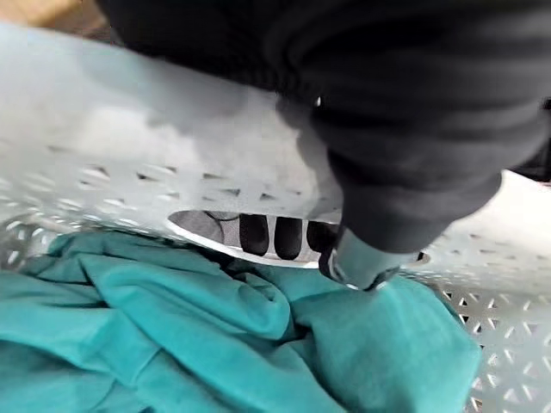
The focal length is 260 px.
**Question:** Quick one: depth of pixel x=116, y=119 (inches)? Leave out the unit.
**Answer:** 2.2

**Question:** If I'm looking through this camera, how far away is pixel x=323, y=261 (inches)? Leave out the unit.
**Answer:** 4.1

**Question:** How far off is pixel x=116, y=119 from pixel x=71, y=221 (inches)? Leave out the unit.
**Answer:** 3.9

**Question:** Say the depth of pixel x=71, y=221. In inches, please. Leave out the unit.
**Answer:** 5.0

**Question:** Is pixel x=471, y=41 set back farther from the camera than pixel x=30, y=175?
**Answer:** no

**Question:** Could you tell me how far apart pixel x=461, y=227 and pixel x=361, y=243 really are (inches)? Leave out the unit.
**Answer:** 1.6

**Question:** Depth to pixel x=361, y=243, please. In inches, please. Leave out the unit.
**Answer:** 2.9

